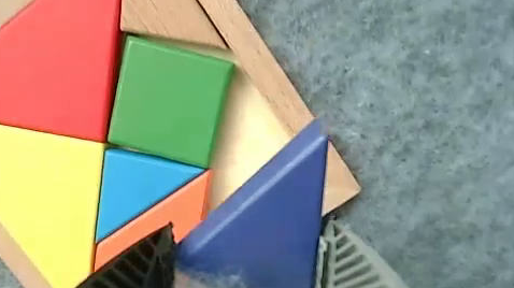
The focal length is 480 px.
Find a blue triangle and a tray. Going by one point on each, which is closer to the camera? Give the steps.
Blue triangle: at (267, 217), depth ≈ 11.5 cm
Tray: at (224, 8), depth ≈ 15.1 cm
Compare the depths: 11.5 < 15.1
Closer: blue triangle
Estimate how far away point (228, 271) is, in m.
0.121
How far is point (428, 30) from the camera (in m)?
0.153
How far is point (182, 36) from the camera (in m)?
0.155
